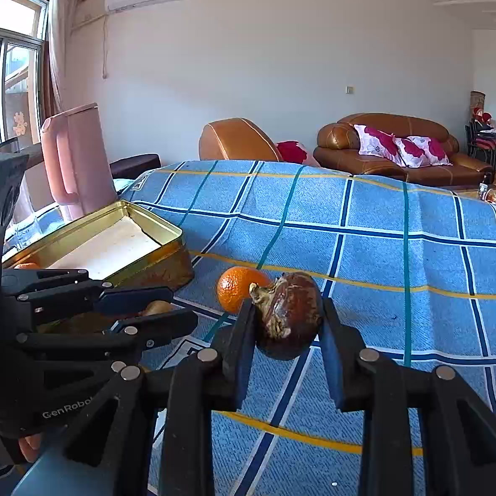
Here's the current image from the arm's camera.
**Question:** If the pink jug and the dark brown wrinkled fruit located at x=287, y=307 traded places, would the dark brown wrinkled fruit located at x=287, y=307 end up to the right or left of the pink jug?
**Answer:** left

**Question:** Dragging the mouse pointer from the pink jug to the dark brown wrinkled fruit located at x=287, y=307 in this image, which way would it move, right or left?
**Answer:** right

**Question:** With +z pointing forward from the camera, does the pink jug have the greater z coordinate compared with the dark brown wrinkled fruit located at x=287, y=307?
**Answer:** yes

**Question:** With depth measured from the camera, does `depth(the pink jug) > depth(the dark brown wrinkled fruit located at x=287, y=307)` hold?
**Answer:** yes

